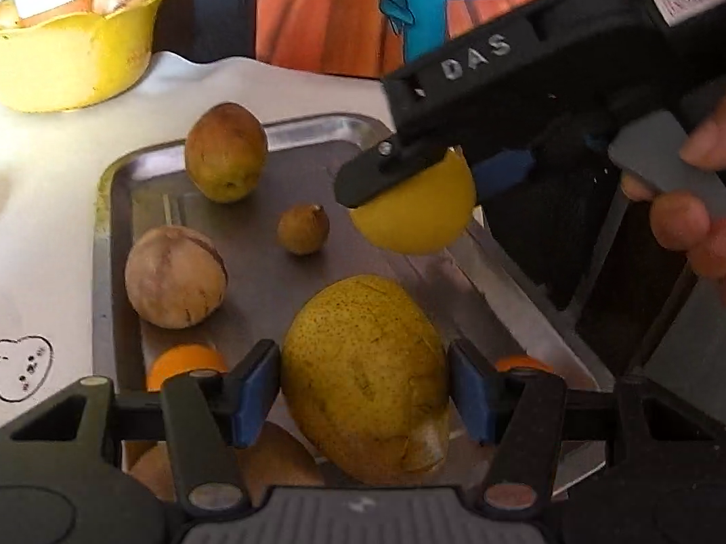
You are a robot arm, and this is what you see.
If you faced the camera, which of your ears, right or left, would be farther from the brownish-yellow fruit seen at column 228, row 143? left
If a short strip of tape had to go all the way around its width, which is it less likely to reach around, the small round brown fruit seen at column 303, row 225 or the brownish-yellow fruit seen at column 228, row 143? the brownish-yellow fruit
